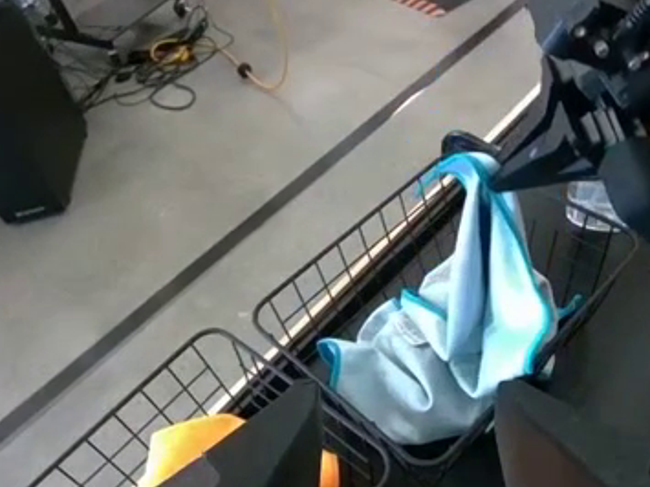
Projected onto the approach axis, the distance from the fingertips to the pale blue-grey cloth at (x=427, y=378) comes to 15 inches.
I need to move sideways to line up with the pale blue-grey cloth, and the move is 2 inches to the right.
